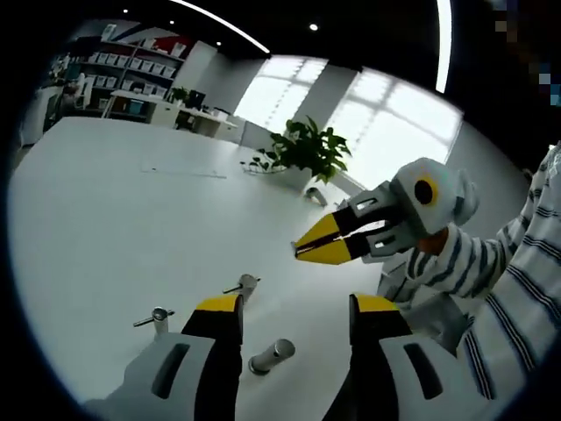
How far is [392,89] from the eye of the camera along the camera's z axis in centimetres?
201.3

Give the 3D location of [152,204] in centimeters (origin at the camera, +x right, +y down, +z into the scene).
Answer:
(-26.6, -1.8, 27.5)

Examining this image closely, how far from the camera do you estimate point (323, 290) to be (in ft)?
1.101

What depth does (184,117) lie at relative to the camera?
9.744 ft

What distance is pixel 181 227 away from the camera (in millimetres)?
278

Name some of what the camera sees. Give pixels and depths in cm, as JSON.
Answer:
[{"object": "potted plant", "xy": [302, 149], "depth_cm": 84.4}, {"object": "bare pin", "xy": [273, 355], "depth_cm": 12.7}]

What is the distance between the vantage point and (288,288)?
0.980 ft

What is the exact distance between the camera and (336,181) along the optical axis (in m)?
2.547

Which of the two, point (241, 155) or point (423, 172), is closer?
point (423, 172)

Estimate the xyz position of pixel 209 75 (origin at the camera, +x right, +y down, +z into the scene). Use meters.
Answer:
(-2.408, -4.011, 3.834)

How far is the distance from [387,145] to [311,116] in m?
1.272

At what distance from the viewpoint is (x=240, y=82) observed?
3.696 m

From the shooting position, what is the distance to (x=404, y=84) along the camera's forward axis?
189.0cm

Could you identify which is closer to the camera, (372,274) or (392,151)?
(372,274)

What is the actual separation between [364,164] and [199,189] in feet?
7.811

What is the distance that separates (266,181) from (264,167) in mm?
72

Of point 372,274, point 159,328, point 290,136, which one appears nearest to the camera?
point 159,328

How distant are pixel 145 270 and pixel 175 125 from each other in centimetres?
398.9
